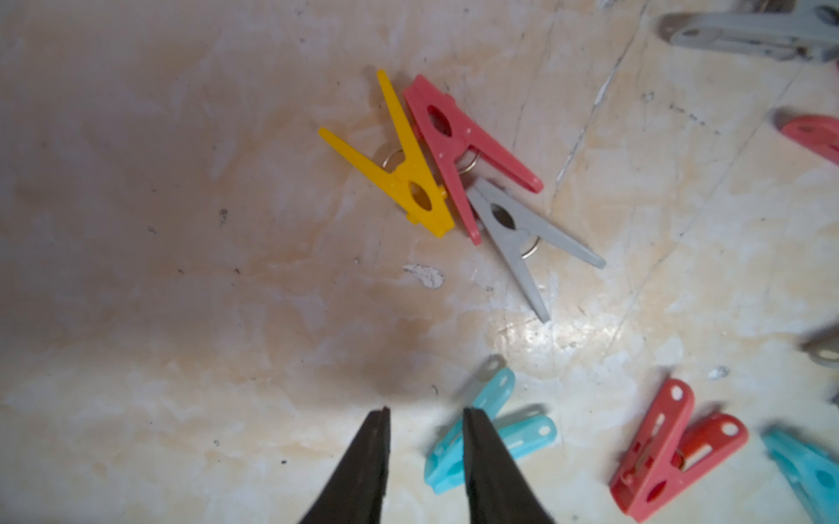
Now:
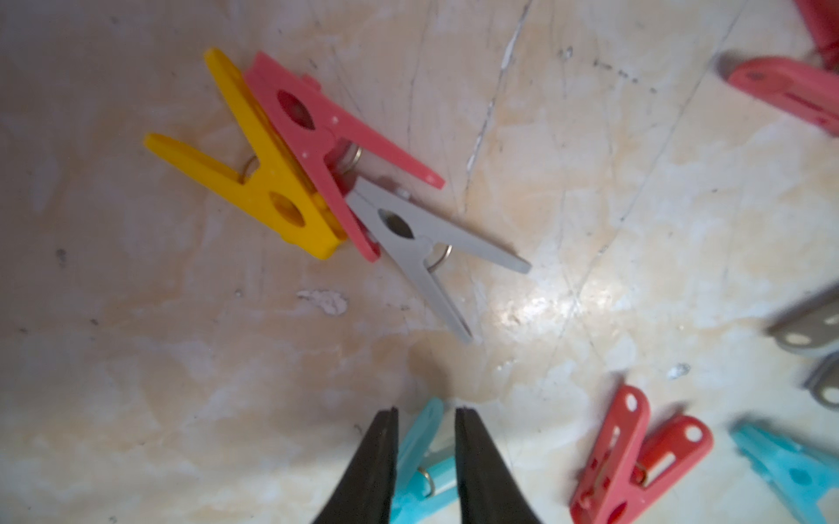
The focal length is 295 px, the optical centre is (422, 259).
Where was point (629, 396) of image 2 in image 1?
[675, 387]
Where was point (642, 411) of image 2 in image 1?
[686, 400]
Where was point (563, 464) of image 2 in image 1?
[608, 446]
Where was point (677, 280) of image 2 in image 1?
[725, 292]
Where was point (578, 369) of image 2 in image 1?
[631, 360]
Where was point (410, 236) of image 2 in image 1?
[513, 227]
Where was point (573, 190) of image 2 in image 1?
[643, 206]
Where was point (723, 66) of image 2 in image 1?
[778, 118]
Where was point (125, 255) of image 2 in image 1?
[273, 220]
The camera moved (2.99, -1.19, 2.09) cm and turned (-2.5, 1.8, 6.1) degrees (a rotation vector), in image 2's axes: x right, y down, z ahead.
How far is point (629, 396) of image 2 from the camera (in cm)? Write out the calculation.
Same point in image 1: (675, 387)
Lens distortion: small
With the camera's turn undone = (675, 387) rotated by (2.5, -1.8, -6.1) degrees = (666, 343)
Disparity in y = 343 - 396 = -53 px
Pixels from centre = 343 - 259 = 84 px
Depth = (focal length * move down - pixels from centre * move ahead) / disparity = (295 * (-1.19) - 84 * 2.09) / (-53) = (-351.05 - 175.56) / (-53) = -526.61 / (-53) = 9.9 cm
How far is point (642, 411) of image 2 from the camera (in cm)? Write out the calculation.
Same point in image 1: (686, 400)
Lens distortion: small, but non-square pixels can throw off triangulation
Depth ~ 9.6 cm
